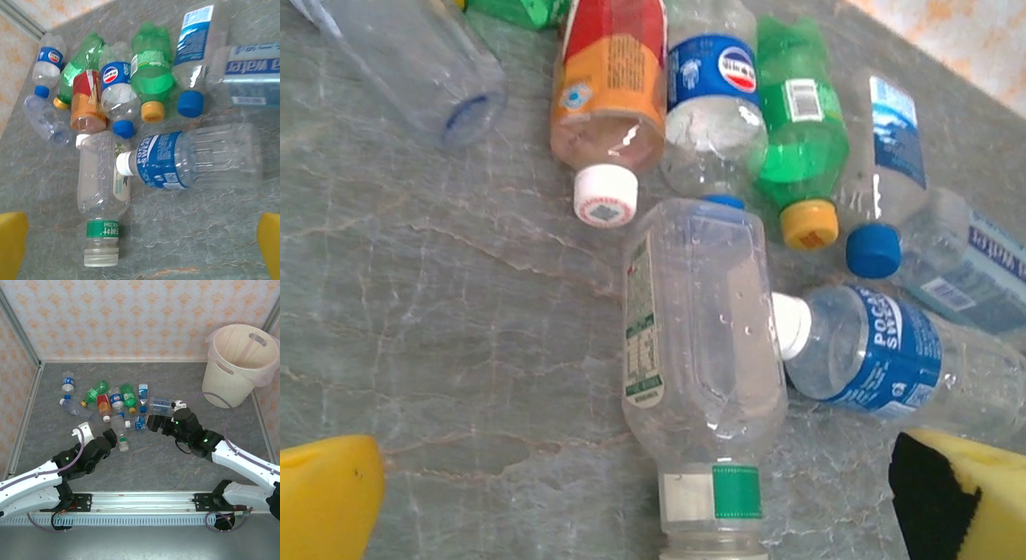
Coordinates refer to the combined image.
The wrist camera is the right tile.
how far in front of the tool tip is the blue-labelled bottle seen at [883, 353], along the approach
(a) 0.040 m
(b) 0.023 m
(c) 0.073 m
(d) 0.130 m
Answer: d
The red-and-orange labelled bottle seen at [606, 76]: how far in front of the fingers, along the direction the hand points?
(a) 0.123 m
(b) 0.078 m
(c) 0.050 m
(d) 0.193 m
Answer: d
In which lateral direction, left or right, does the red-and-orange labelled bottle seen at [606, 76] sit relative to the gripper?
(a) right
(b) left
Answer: b
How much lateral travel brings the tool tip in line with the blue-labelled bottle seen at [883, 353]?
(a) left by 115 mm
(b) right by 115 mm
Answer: b
